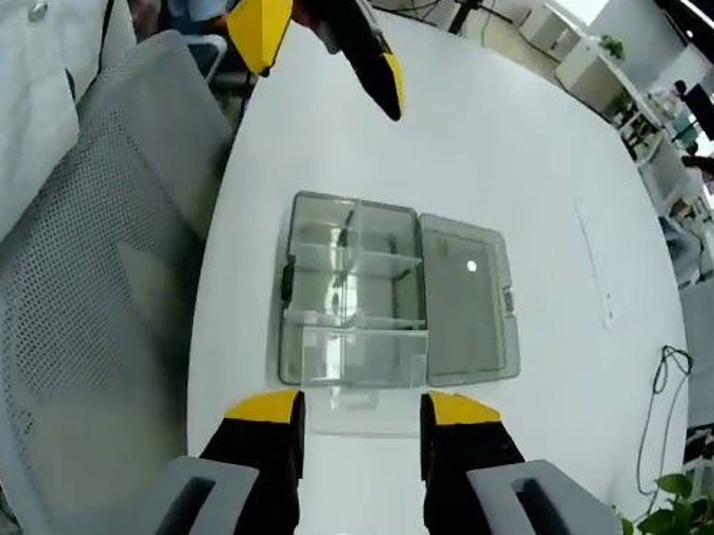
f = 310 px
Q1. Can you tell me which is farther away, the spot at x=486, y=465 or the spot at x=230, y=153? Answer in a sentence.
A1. The spot at x=230, y=153 is farther.

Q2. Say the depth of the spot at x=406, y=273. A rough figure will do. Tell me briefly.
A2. 286 mm or so.

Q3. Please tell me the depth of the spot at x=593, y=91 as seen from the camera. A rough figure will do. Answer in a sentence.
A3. The camera is 2416 mm from the spot at x=593, y=91.

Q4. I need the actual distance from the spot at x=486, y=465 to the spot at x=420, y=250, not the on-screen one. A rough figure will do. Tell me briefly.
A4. Estimated: 230 mm.

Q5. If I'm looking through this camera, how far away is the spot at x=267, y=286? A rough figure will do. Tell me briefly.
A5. Looks like 270 mm.

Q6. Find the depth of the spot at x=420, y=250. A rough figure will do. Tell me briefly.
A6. About 278 mm from the camera.

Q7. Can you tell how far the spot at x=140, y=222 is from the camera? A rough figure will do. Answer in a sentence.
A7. That's 217 mm.

